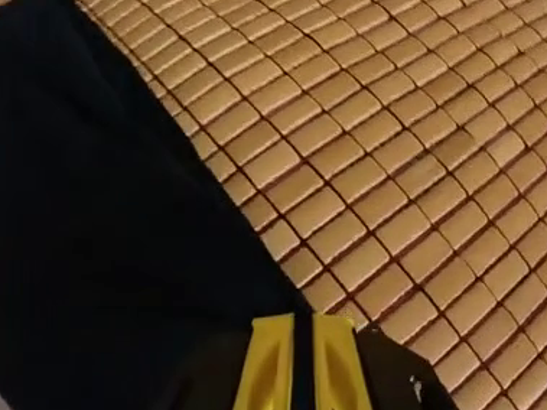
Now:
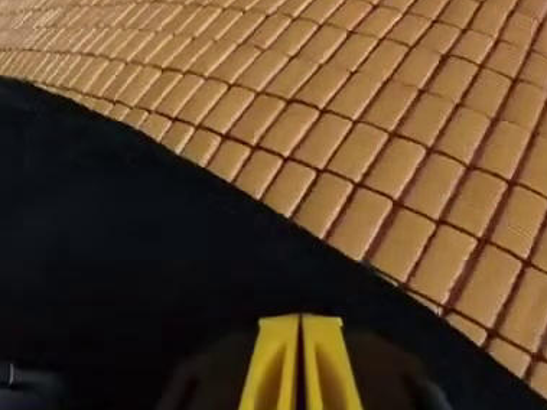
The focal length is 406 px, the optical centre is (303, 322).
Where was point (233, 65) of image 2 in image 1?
[380, 203]
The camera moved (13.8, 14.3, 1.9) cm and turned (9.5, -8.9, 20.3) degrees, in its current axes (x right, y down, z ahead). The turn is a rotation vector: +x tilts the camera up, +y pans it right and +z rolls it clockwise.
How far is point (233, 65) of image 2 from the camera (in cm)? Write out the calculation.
In image 1: (380, 203)
Lens distortion: too large to triangulate
Depth ≈ 29.0 cm
